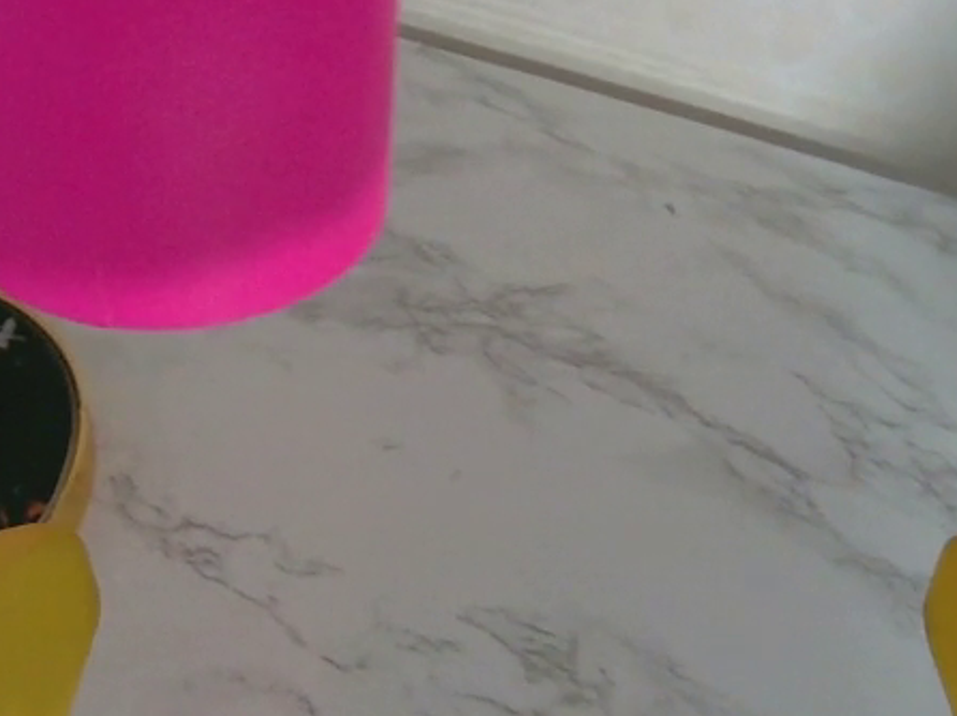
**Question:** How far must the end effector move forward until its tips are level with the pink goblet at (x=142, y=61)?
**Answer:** Roughly 44 mm.

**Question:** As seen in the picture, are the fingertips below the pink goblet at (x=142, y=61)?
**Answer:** Yes.

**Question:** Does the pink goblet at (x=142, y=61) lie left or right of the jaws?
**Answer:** left

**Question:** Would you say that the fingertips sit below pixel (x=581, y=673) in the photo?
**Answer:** No.

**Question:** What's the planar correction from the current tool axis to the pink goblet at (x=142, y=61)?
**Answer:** Left: 49 mm, then up: 47 mm.

